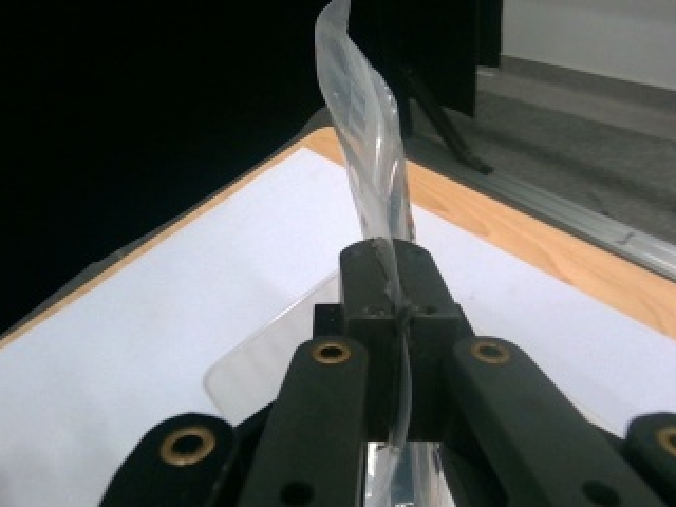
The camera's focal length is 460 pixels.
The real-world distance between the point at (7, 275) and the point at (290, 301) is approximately 101.1 centimetres.
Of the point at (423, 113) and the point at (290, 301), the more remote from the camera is the point at (423, 113).
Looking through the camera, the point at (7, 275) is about 108.3 centimetres away.
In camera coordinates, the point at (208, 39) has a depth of 111.8 centimetres.
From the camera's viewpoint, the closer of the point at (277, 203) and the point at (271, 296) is the point at (271, 296).
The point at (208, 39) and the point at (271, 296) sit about 94.6 centimetres from each other.
